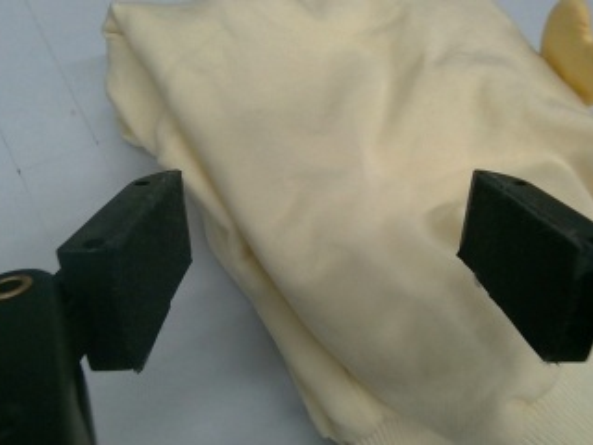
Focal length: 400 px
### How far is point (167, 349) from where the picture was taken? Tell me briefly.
Seen from the camera, point (167, 349) lies at a depth of 14.3 cm.

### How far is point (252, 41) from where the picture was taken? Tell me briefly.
Seen from the camera, point (252, 41) lies at a depth of 14.9 cm.

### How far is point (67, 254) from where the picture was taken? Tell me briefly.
Seen from the camera, point (67, 254) lies at a depth of 7.0 cm.

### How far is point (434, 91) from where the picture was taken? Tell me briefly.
Seen from the camera, point (434, 91) lies at a depth of 15.5 cm.

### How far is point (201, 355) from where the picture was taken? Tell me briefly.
Seen from the camera, point (201, 355) lies at a depth of 14.4 cm.

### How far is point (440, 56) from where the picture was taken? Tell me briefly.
Seen from the camera, point (440, 56) lies at a depth of 15.9 cm.

